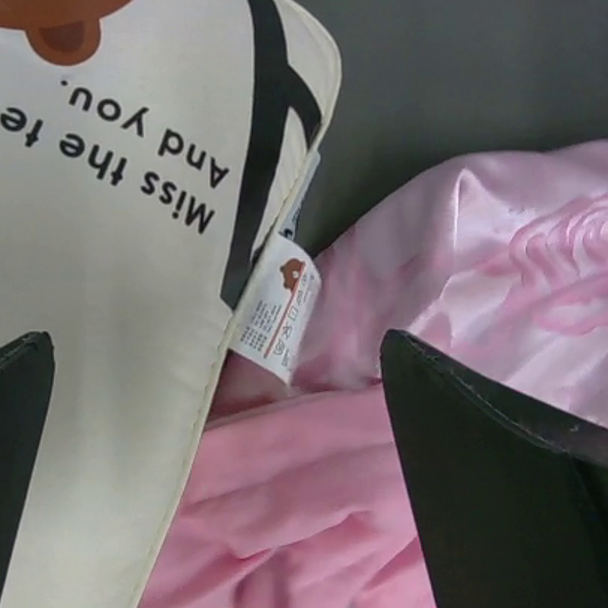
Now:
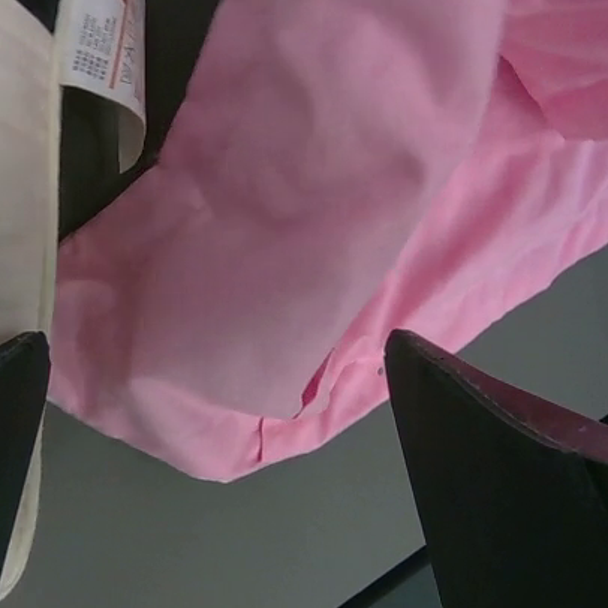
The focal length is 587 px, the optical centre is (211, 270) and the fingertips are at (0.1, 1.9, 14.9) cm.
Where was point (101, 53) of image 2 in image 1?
[263, 331]
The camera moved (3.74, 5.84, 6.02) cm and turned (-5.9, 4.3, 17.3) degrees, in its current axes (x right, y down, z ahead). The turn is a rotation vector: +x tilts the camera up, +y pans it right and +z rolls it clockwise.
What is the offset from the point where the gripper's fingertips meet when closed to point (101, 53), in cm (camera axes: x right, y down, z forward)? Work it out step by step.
Same point in image 1: (263, 331)
Lens distortion: small
Corrected for the turn = (263, 331) rotated by (5.9, -4.3, -17.3) degrees = (226, 260)
Shift in y = 260 - 53 = 207 px
Pixels from centre = 260 - 270 = -10 px
Depth = (focal length * move down - pixels from centre * move ahead) / shift = (587 * 5.84 - (-10) * 6.02) / 207 = (3428.08 - (-60.2)) / 207 = 3488.28 / 207 = 16.9 cm
Right of the camera = (x - centre x) * depth / focal length = (101 - 211) * 16.9 / 587 = -3.2 cm
Down from the camera = (y - centre y) * depth / focal length = (53 - 270) * 16.9 / 587 = -6.2 cm
Offset = (right, down, depth) - fingertips = (-3.2, -6.2, 16.9) - (0.1, 1.9, 14.9) = (-3.3, -8.1, 2.0) cm
Is that point where the fingertips would close? no
